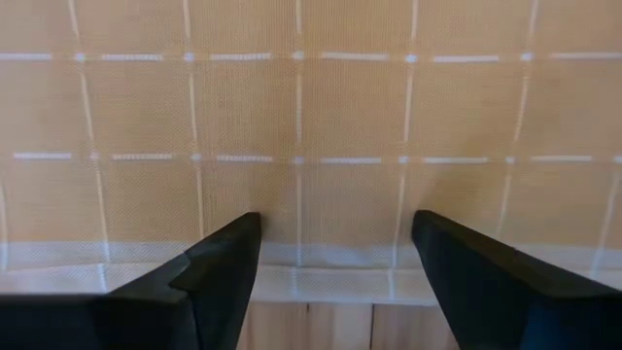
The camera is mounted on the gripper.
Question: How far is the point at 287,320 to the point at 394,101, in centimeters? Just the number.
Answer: 8.5

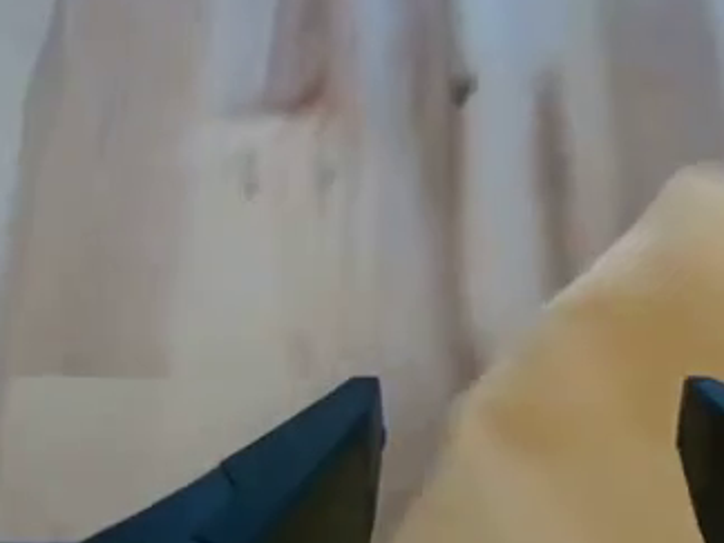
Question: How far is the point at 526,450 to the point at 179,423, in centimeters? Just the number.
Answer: 9.3

